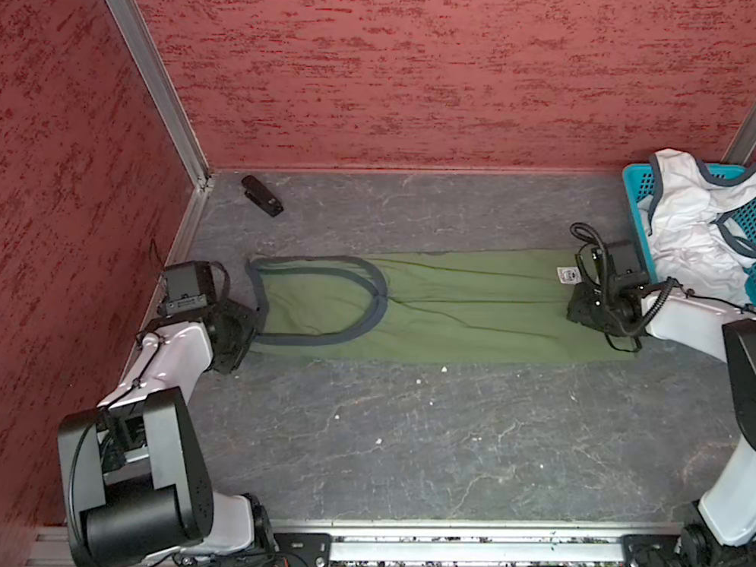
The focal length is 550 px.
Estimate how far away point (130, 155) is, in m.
1.007
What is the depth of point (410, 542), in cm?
78.4
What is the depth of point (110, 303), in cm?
92.3
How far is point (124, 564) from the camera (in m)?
0.445
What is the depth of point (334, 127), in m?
1.176
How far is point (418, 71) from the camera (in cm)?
106.1
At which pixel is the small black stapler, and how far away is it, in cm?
(253, 188), 117.1 cm
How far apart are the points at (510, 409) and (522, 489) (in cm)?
12.2
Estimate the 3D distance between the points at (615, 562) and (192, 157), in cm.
110.3
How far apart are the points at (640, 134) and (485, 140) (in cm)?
33.5
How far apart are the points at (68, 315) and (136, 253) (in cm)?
22.0
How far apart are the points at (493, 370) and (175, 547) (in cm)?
57.3
